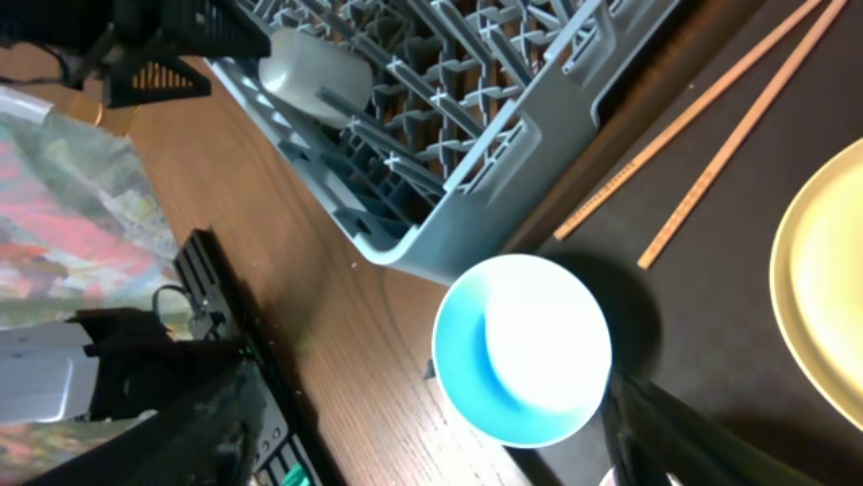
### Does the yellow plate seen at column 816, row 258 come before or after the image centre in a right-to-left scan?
Before

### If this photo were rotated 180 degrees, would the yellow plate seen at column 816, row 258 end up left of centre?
Yes

